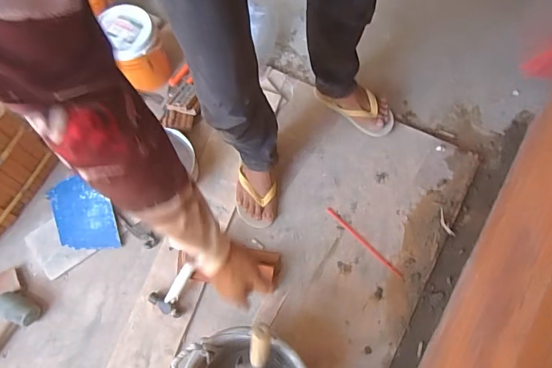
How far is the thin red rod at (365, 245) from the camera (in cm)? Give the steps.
Endpoints: (327, 208), (401, 277)
True size: about 26.6 cm
Size in pixels = sqrt((401 - 327)^2 + (277 - 208)^2) = 101 px
Focal length: about 390 px
Depth = focal length * true size / size in pixels = 390 * 26.6 / 101 = 102.7 cm
